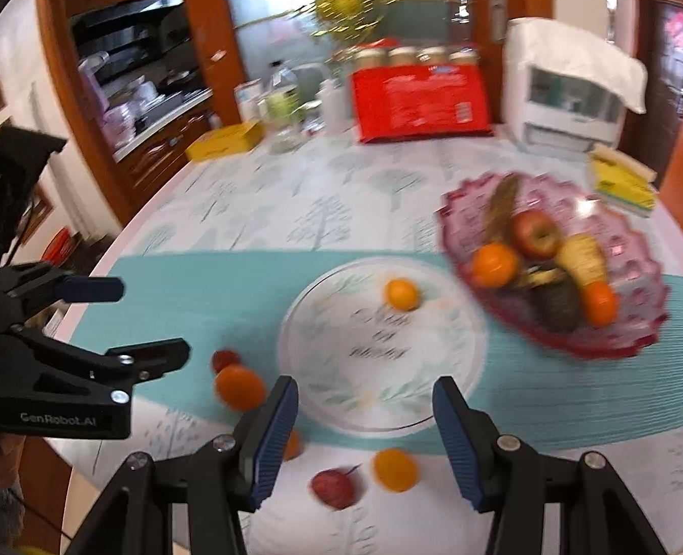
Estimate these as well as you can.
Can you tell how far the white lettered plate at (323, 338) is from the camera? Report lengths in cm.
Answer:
30.2 centimeters
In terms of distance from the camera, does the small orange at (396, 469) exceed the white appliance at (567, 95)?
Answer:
No
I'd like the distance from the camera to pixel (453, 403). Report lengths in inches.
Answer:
3.7 inches
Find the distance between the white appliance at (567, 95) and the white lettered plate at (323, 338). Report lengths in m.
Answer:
0.628 meters
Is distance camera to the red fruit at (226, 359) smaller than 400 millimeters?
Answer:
Yes
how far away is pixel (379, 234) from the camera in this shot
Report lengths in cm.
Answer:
39.7 centimeters
